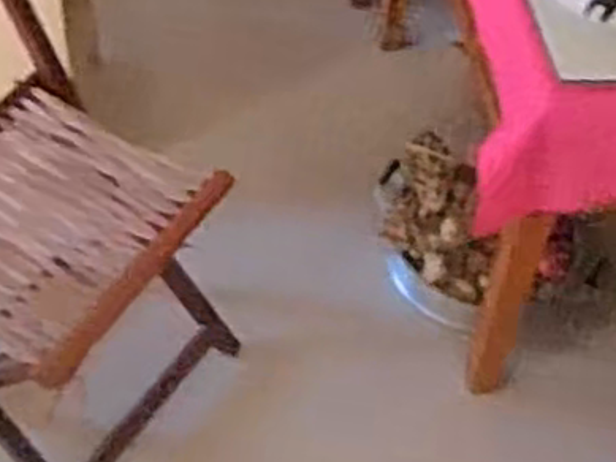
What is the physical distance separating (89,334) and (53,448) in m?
0.297

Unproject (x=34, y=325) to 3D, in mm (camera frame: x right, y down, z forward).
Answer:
(-341, 117, 1364)

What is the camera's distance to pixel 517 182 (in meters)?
1.273

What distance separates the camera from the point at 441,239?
5.615 ft

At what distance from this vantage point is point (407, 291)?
5.863 ft

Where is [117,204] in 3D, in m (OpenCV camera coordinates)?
(-0.242, -0.034, 1.387)

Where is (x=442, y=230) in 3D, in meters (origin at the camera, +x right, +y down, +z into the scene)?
(0.208, -0.002, 1.703)

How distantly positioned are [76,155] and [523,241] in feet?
1.928

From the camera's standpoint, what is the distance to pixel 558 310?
1751 millimetres

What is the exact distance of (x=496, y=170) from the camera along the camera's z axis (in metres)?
1.256

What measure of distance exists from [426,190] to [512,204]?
1.578 feet

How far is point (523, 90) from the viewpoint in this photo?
1256 millimetres

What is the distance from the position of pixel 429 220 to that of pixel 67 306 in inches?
24.31

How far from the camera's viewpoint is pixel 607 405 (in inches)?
65.77

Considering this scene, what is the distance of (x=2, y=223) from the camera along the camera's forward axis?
1365 mm

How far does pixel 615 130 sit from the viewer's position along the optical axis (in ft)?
4.274

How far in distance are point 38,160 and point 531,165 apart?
0.629m
